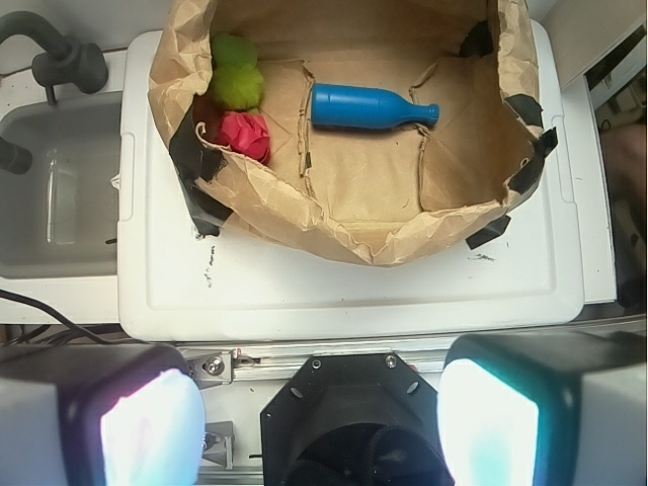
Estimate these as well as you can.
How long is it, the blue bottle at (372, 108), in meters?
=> 0.108 meters
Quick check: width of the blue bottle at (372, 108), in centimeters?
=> 3.2 centimeters
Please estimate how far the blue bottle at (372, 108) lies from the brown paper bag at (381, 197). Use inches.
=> 2.9 inches
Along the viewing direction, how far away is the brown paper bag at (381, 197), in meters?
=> 0.293 meters
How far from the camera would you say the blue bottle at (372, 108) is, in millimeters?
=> 275 millimeters
